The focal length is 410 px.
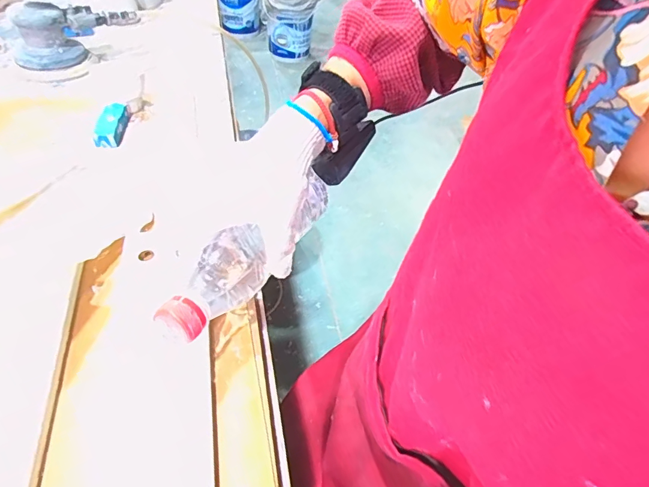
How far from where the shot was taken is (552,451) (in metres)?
0.138

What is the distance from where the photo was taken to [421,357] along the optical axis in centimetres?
20.2

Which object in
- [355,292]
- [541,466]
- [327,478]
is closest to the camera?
[541,466]

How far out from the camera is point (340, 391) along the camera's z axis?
402 millimetres

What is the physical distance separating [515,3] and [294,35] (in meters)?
2.527

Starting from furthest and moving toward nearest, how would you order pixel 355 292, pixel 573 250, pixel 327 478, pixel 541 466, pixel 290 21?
pixel 290 21, pixel 355 292, pixel 327 478, pixel 541 466, pixel 573 250

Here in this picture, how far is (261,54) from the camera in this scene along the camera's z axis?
2.555 m

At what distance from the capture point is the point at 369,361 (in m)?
0.322

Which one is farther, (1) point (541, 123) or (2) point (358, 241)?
(2) point (358, 241)

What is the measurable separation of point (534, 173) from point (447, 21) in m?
0.173

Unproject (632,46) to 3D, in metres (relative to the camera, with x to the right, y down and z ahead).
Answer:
(0.091, -0.058, 0.120)

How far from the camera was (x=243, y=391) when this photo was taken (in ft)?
1.015

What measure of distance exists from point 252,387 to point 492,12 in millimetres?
288

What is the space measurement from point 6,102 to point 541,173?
0.687m

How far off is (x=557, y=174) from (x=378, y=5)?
0.882ft

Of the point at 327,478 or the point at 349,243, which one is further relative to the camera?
the point at 349,243

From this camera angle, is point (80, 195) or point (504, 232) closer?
point (504, 232)

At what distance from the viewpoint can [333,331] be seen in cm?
131.0

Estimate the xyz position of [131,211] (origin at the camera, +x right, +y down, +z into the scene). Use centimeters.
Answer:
(-19.6, -3.3, 41.3)

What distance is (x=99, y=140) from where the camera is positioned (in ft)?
1.592

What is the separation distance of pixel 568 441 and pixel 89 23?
0.780 metres

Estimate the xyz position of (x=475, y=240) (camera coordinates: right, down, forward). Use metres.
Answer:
(0.060, -0.001, 0.162)

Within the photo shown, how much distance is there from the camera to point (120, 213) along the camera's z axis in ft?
1.319
